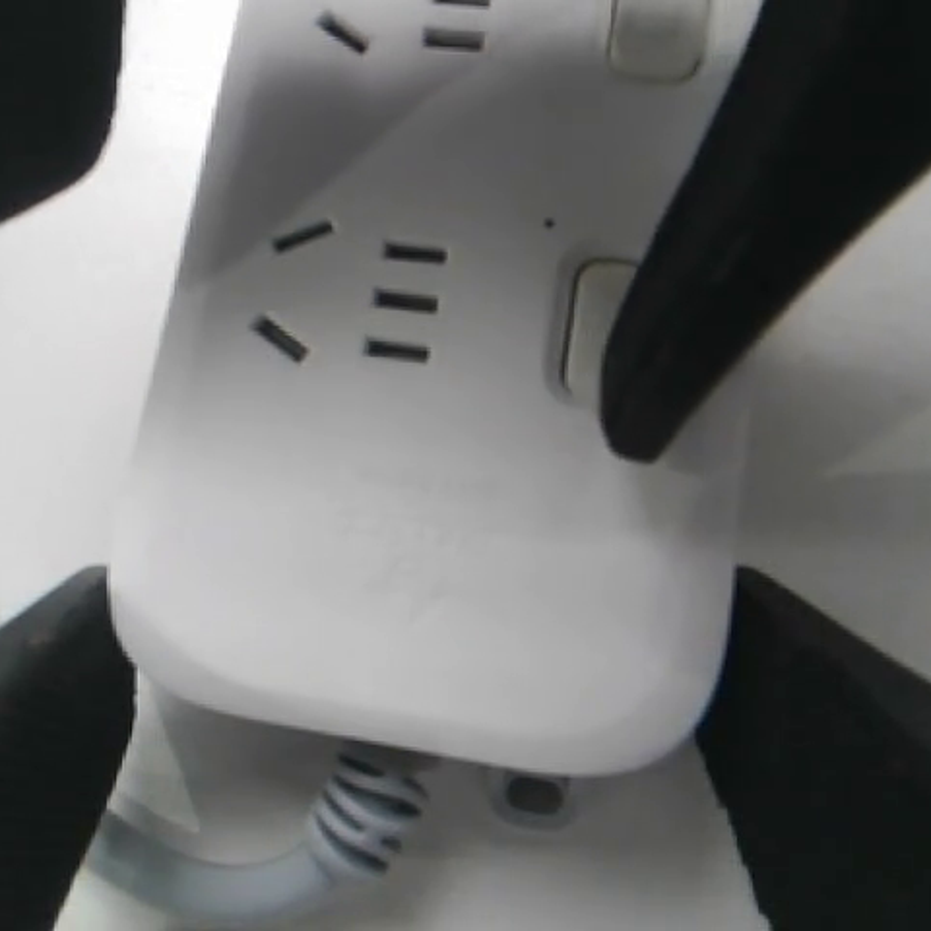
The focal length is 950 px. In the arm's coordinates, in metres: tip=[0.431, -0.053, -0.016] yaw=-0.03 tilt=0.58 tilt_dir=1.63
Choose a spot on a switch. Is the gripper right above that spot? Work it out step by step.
Switch: at (660, 37)
Where the gripper would land: (426, 677)
Offset right in the image ≈ 0.029 m
Offset up in the image ≈ 0.075 m
Image right, in the arm's axes = (cos(yaw), sin(yaw)) = (cos(-0.03), sin(-0.03)) = (1.000, -0.030)
Image up, in the arm's axes = (-sin(yaw), cos(yaw)) = (0.030, 1.000)
Move = offset right * image right + offset up * image up = 0.029 * (1.000, -0.030) + 0.075 * (0.030, 1.000) = (0.031, 0.074) m
Goal = tip + move = (0.431, -0.053) + (0.031, 0.074) = (0.462, 0.021) m
Distance to move = sqrt(0.031^2 + 0.074^2) = 0.080 m
Lined up (within 0.02 m)? 0.080 >= 0.02, so no
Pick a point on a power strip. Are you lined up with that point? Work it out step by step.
Power strip: at (388, 538)
Where the gripper would land: (426, 677)
Offset right in the image ≈ -0.003 m
Offset up in the image ≈ 0.015 m
Image right, in the arm's axes = (cos(yaw), sin(yaw)) = (cos(-0.03), sin(-0.03)) = (1.000, -0.030)
Image up, in the arm's axes = (-sin(yaw), cos(yaw)) = (0.030, 1.000)
Move = offset right * image right + offset up * image up = -0.003 * (1.000, -0.030) + 0.015 * (0.030, 1.000) = (-0.003, 0.015) m
Goal = tip + move = (0.431, -0.053) + (-0.003, 0.015) = (0.428, -0.038) m
Distance to move = sqrt((-0.003)^2 + 0.015^2) = 0.015 m
Lined up (within 0.02 m)? 0.015 < 0.02, so yes
